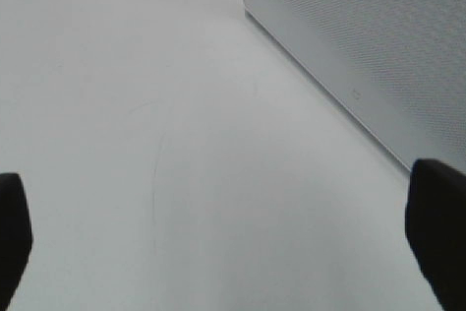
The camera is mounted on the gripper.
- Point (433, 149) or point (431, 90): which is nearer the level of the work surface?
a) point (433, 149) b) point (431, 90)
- a) point (433, 149)
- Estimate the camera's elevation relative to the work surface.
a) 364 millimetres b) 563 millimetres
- a) 364 millimetres
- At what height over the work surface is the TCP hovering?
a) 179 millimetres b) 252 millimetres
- b) 252 millimetres
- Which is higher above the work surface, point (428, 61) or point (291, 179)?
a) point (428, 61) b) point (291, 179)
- a) point (428, 61)
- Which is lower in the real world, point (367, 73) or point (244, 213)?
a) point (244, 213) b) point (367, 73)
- a) point (244, 213)
